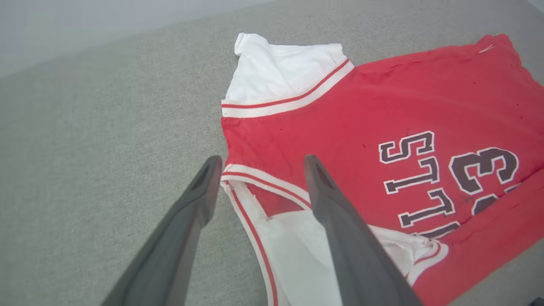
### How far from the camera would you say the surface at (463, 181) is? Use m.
The camera is 0.213m from the surface at (463, 181).

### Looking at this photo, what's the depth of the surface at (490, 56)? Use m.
0.287m.

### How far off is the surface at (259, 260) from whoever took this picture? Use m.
0.181m.

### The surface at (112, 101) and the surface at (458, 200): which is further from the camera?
Farther: the surface at (112, 101)

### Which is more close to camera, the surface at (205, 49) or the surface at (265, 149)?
That would be the surface at (265, 149).

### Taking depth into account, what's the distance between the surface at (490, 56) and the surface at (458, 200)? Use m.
About 0.242m apart.

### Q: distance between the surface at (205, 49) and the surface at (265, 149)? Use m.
That's roughly 0.181m.

